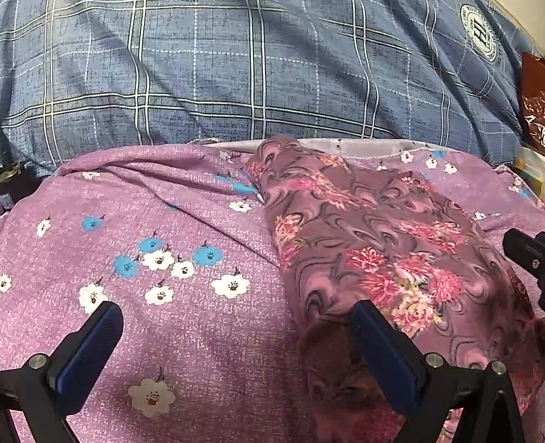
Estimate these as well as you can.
Please tell me the depth of the surface at column 19, row 343 as seen from the camera. I need it in centimeters. Just the number.
10.6

Relative to the camera, is the purple flowered sheet at column 162, row 218 farther off than the surface at column 202, row 337? (yes/no)
Yes

Guess how far the surface at column 153, row 218 is from the lens. I need it in centimeters. Just the number.
23.0

